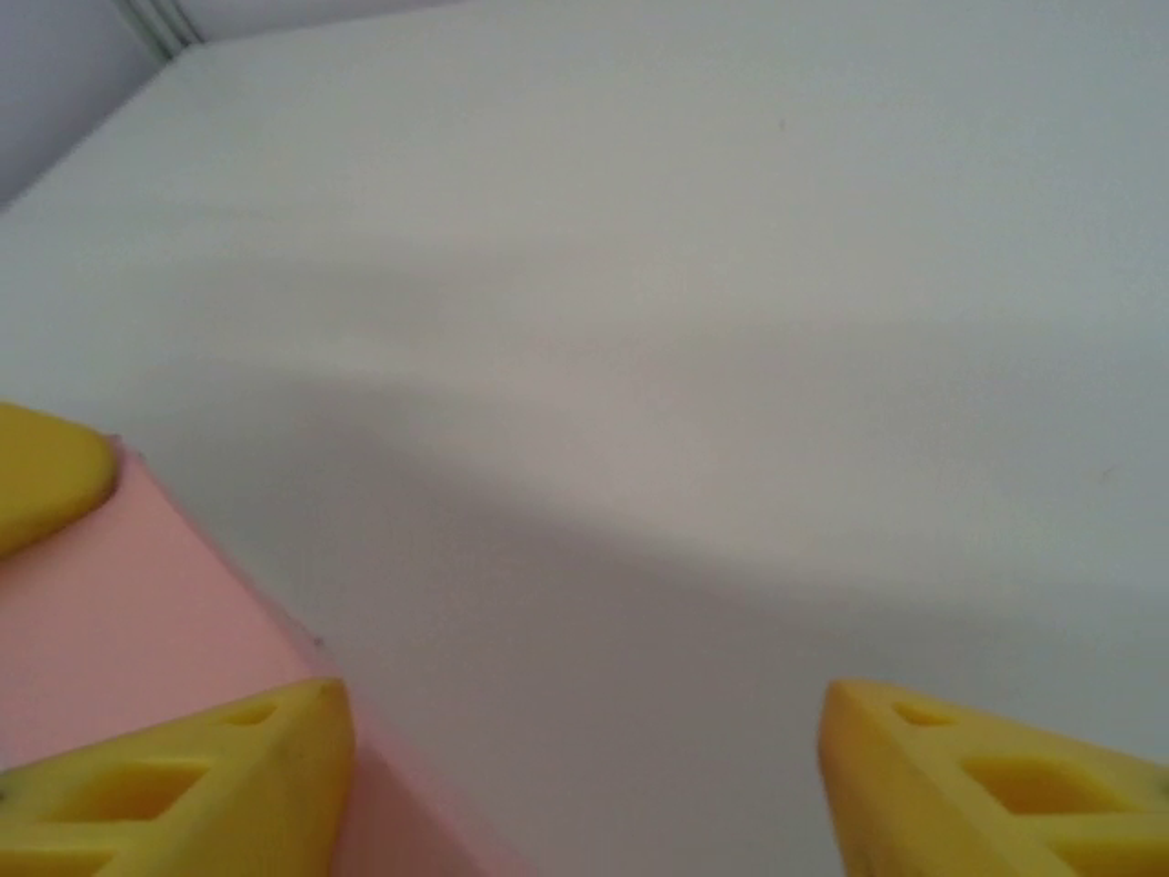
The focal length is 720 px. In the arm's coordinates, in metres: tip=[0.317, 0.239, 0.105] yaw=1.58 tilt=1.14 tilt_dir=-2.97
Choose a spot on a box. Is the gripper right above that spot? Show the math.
Box: pixel (147, 622)
Going straight down, the gripper lands at: (728, 824)
Offset right in the picture ≈ -0.075 m
Offset up in the picture ≈ 0.019 m
Picture right, in the arm's axes = (cos(yaw), sin(yaw)) = (cos(1.58), sin(1.58)) = (-0.009, 1.000)
Picture up, in the arm's axes = (-sin(yaw), cos(yaw)) = (-1.000, -0.009)
Move = offset right × picture right + offset up × picture up = -0.075 × (-0.009, 1.000) + 0.019 × (-1.000, -0.009) = (-0.018, -0.075) m
New position = tip + move = (0.317, 0.239) + (-0.018, -0.075) = (0.299, 0.164) m
Length of the move = √((-0.018)² + (-0.075)²) = 0.077 m
Lined up (within 0.02 m)? 0.077 ≥ 0.02, so no
